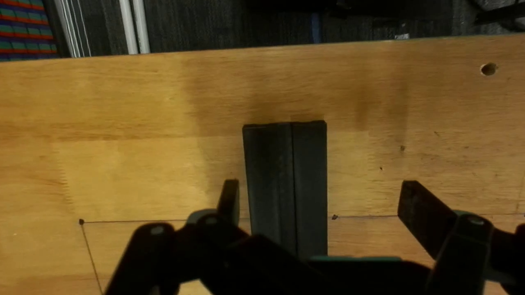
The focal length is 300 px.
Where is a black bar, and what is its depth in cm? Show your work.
Location: (309, 132)
Opposite edges: (294, 190), (326, 189)
Apparent span = sqrt((326 - 294)**2 + (190 - 189)**2) = 32 px
Actual span ~ 2.6 cm
Depth = focal length * actual span / apparent span = 300 * 2.6 / 32 = 24.4 cm
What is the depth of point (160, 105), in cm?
24.5
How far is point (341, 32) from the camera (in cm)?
100.0
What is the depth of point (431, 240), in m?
0.131
